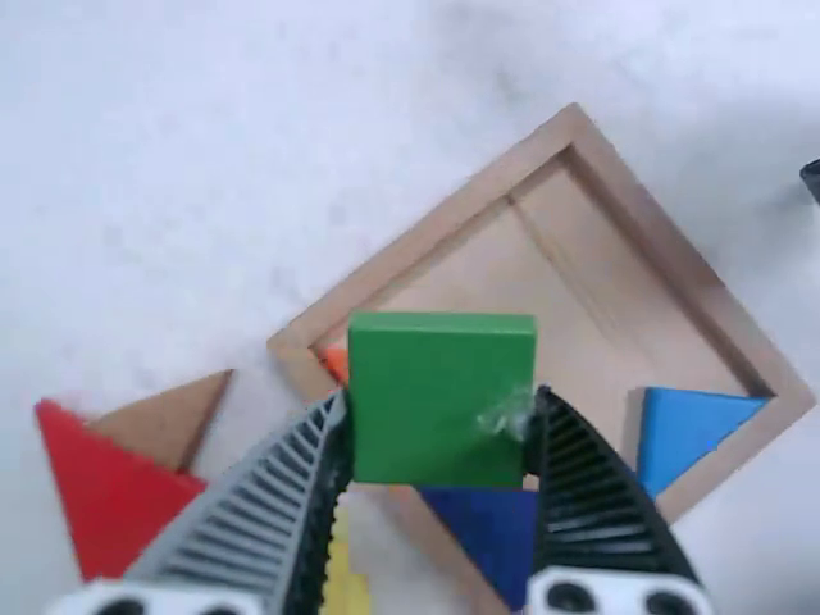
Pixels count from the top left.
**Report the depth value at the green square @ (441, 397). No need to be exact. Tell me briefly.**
About 5in.

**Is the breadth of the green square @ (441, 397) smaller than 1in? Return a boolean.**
False

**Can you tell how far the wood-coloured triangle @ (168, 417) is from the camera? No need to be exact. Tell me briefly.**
Close to 7in.

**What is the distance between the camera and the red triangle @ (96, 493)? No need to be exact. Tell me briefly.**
About 7in from the camera.

